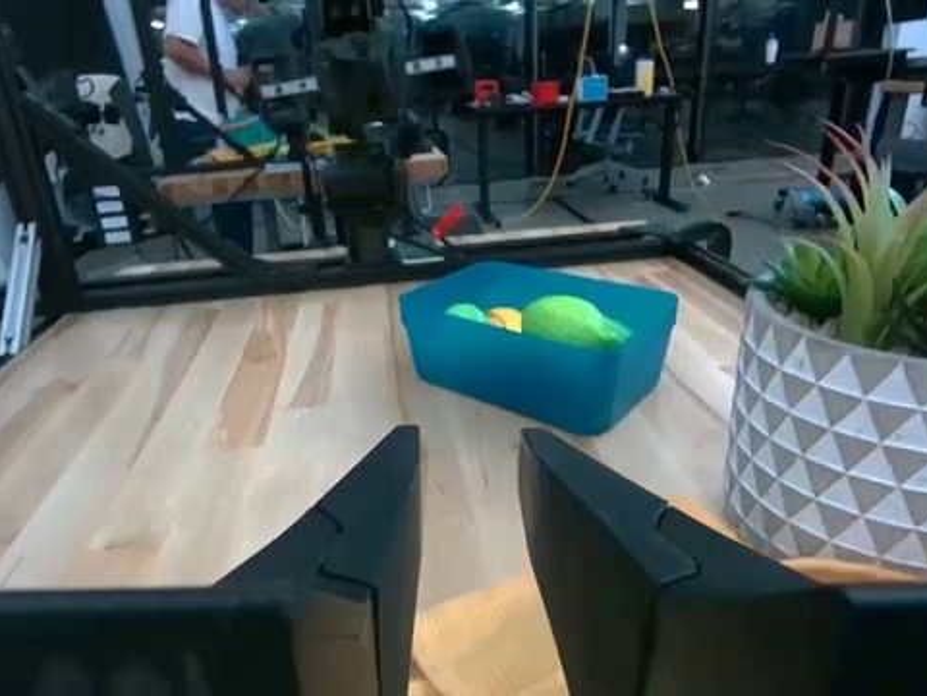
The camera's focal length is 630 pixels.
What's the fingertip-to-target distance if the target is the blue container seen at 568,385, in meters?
0.316
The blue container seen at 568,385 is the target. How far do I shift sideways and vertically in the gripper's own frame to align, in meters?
right: 0.083, then down: 0.114
